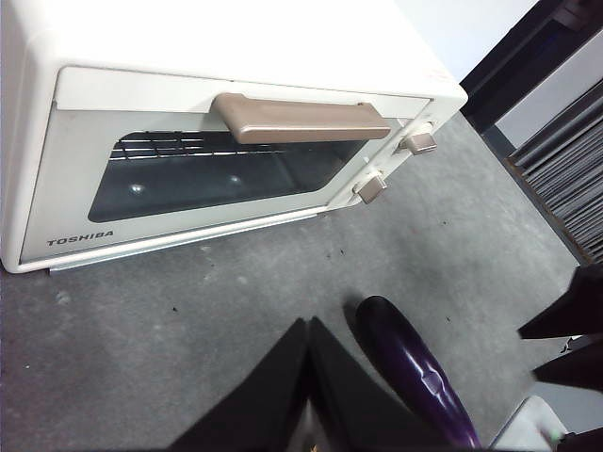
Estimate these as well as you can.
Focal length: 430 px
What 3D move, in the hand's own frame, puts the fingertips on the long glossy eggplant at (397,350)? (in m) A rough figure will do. 0.08 meters right; 0.19 meters down; 0.24 meters forward.
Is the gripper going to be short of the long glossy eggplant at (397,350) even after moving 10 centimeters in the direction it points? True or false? True.
